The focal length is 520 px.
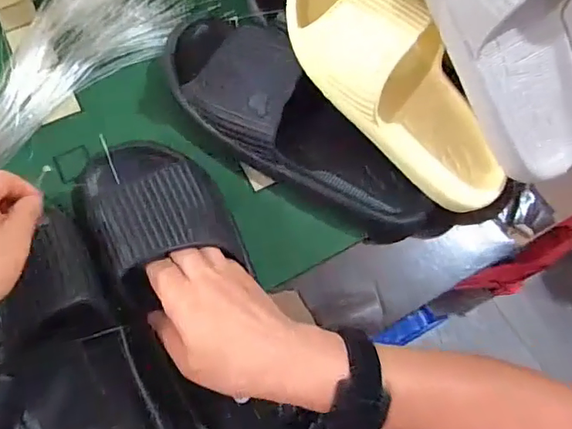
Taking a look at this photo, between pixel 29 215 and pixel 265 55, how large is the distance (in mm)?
242

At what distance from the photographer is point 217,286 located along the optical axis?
37.1 cm

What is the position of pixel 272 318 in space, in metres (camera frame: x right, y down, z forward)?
(-0.011, 0.069, 0.367)

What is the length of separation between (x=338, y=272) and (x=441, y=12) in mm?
225

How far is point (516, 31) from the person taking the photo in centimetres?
41.0

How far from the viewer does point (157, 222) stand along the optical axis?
427 mm

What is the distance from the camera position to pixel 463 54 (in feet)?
1.30

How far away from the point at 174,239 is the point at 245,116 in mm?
122

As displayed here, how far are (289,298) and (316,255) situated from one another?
0.05 m

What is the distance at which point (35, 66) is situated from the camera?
0.47 m

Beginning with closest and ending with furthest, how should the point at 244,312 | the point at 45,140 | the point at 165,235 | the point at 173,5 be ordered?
the point at 244,312
the point at 165,235
the point at 45,140
the point at 173,5

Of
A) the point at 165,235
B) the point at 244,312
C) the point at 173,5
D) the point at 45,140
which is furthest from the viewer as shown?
the point at 173,5

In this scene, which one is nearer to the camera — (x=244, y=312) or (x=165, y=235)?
(x=244, y=312)

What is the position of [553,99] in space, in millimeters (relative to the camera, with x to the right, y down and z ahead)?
(219, -96, 440)

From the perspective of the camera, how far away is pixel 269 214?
18.87 inches

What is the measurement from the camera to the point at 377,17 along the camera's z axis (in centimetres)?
39.9

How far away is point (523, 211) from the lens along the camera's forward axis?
49.9 centimetres

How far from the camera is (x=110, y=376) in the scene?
398 millimetres

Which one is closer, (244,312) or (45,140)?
(244,312)

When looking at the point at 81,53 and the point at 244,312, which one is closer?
the point at 244,312

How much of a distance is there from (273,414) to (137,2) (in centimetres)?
41.6

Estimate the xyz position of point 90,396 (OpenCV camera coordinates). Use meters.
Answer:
(-0.146, 0.133, 0.393)

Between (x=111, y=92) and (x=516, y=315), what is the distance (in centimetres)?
98.5
